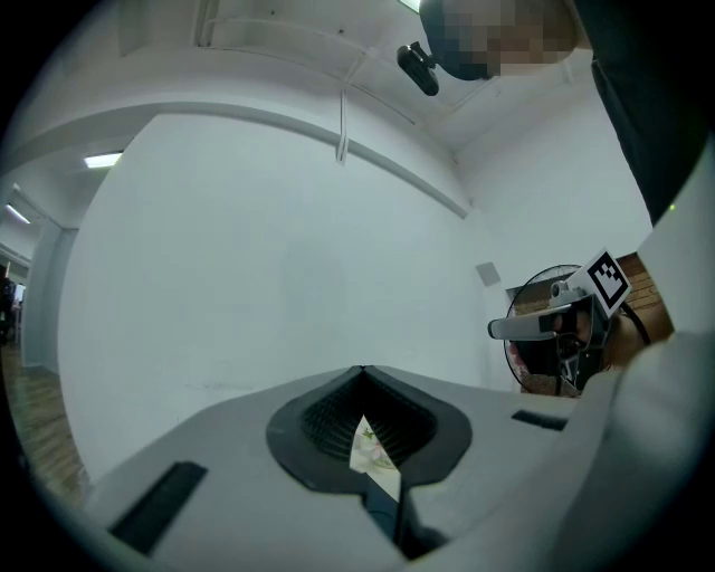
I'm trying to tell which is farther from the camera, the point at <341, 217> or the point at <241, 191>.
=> the point at <341, 217>
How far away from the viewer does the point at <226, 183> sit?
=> roughly 44.3 centimetres
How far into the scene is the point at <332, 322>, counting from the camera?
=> roughly 54.8 centimetres
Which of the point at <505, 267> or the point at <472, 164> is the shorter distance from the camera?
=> the point at <505, 267>
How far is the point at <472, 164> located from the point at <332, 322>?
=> roughly 213.9 centimetres
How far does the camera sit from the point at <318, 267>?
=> roughly 56.6 centimetres
